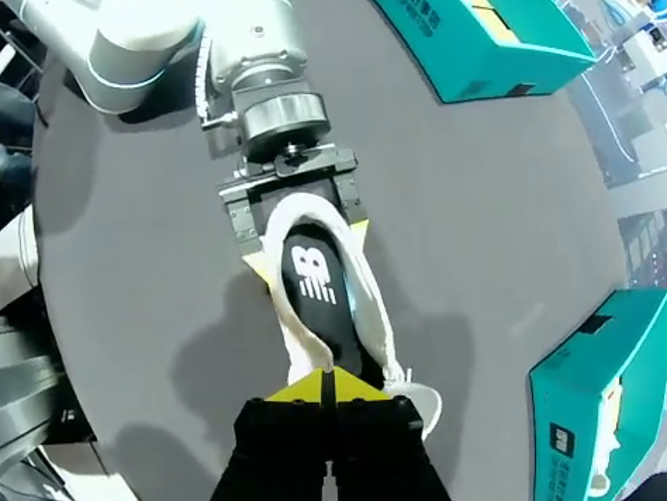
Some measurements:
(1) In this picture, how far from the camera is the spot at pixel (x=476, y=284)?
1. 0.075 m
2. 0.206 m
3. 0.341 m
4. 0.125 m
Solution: 3
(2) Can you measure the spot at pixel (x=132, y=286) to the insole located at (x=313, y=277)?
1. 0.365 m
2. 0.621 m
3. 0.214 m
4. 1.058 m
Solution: 3
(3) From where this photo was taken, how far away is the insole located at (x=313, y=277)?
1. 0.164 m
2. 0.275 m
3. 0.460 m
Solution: 2
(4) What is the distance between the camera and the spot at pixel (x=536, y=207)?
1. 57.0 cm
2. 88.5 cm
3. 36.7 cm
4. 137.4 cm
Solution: 3
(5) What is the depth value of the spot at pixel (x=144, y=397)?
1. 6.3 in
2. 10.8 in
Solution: 2
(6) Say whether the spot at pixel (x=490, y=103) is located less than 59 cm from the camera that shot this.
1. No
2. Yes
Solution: 2
